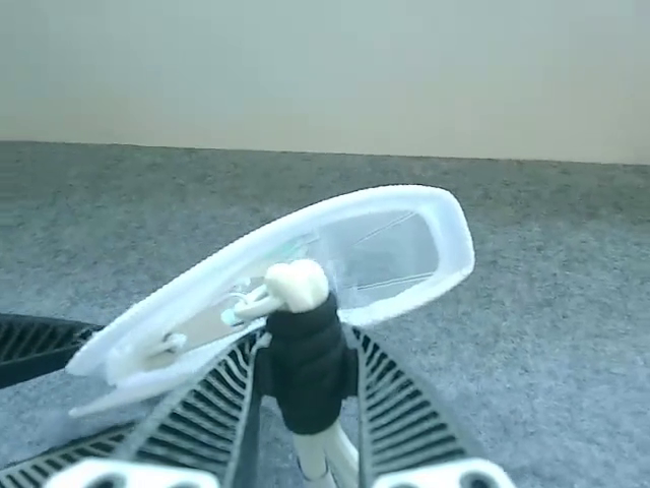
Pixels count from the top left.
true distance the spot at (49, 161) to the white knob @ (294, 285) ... 54.9 cm
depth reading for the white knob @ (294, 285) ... 11.0 cm
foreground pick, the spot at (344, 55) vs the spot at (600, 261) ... the spot at (600, 261)
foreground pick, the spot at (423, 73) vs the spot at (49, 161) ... the spot at (423, 73)
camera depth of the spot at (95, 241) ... 41.8 cm
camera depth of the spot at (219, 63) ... 47.1 cm
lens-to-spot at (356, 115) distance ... 48.9 cm
